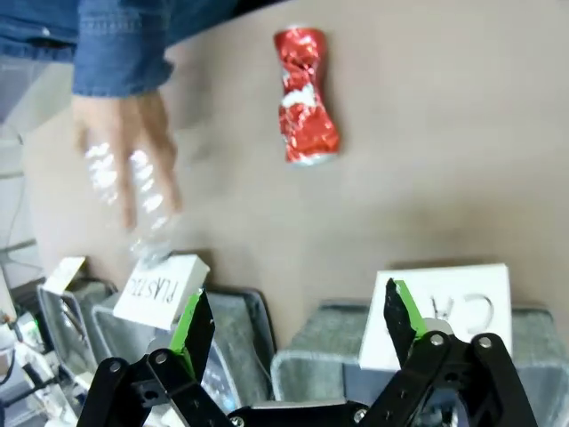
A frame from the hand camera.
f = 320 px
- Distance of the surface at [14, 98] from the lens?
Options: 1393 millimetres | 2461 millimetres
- 2461 millimetres
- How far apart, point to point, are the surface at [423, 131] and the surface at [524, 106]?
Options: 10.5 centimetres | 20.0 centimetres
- 10.5 centimetres
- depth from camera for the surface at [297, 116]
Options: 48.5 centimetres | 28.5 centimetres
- 28.5 centimetres
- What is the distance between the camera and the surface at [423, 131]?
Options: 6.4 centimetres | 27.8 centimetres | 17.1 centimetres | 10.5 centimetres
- 27.8 centimetres
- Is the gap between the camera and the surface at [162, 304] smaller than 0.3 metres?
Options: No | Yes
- No
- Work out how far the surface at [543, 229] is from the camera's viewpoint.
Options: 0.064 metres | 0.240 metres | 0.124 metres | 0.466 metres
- 0.240 metres
